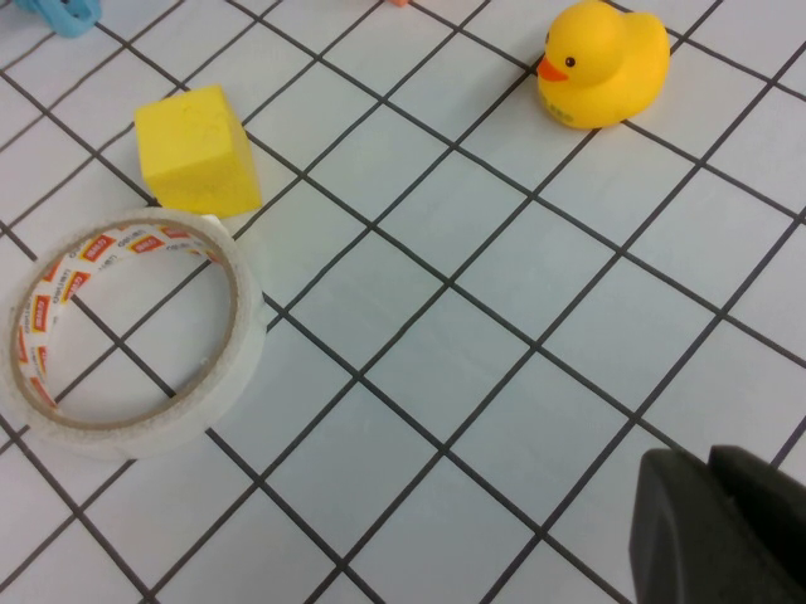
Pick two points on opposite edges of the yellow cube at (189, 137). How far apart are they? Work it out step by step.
Physical span ≈ 4.4 cm
Edges: (179, 94), (209, 213)
Span in pixels = √((209 - 179)² + (213 - 94)²) = 123 px
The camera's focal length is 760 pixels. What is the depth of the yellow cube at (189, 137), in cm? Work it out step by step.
Depth = focal length × physical span / span in pixels = 760 × 4.4 / 123 = 27.2 cm
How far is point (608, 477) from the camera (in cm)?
23.5
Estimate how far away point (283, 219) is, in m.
0.296
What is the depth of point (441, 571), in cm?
22.9
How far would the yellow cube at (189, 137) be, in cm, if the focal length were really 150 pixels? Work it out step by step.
Depth = focal length × physical span / span in pixels = 150 × 4.4 / 123 = 5.4 cm
